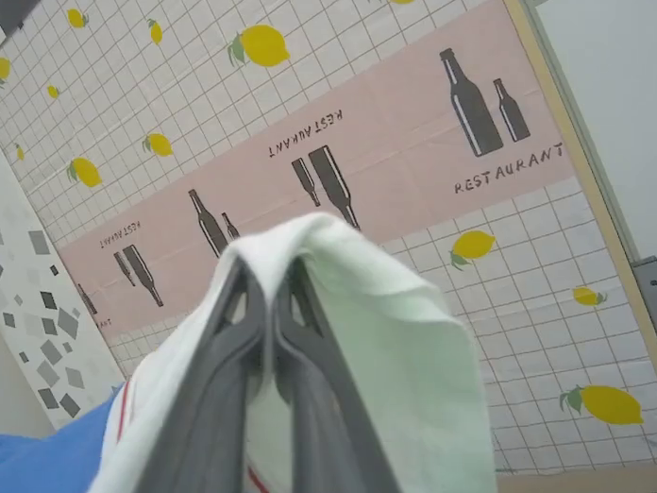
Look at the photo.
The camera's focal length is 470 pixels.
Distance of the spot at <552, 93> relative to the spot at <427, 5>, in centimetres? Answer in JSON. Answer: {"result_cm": 23.5}
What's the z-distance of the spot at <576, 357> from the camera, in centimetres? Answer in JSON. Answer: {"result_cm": 88.1}
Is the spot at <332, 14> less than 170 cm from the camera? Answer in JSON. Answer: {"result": true}
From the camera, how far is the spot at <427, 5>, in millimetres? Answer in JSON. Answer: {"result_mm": 755}
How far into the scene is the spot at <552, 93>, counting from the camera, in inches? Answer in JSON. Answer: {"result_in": 29.4}
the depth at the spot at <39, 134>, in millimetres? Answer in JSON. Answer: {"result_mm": 1113}
